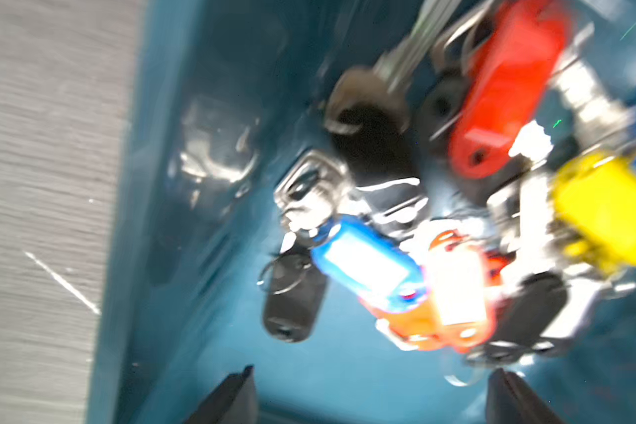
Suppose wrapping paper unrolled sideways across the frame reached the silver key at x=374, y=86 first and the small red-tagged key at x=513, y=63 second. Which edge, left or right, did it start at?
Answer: Left.
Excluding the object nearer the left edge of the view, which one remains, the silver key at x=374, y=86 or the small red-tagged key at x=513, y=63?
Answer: The small red-tagged key.
